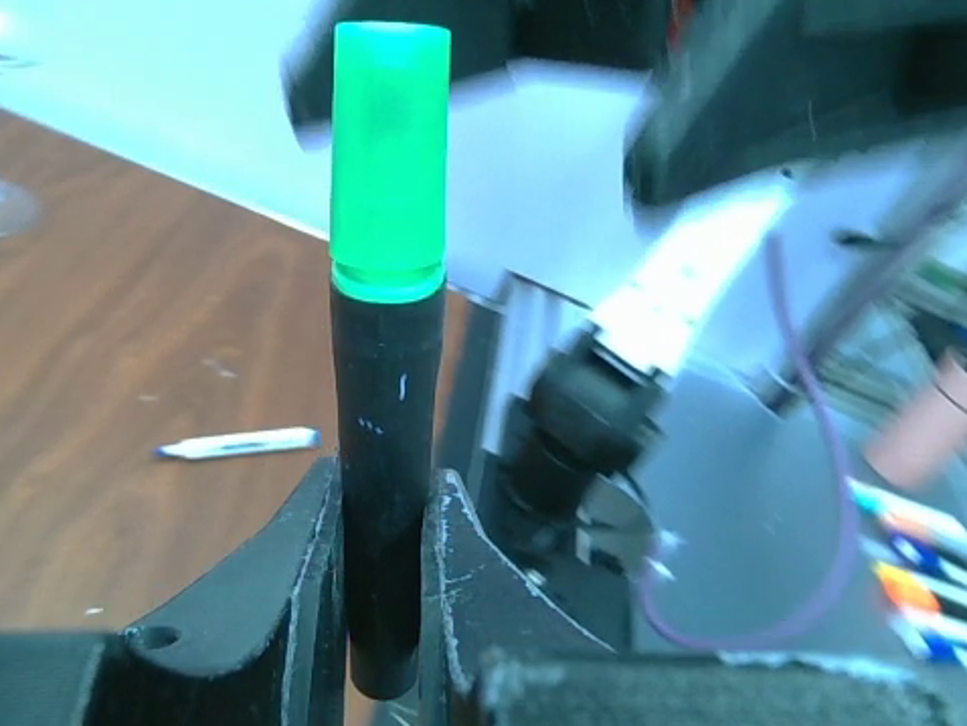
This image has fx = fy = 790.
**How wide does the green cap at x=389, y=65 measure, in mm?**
15 millimeters

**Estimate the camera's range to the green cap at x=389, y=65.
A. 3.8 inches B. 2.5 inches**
A

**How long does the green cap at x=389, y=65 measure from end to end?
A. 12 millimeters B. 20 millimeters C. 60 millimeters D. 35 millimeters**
D

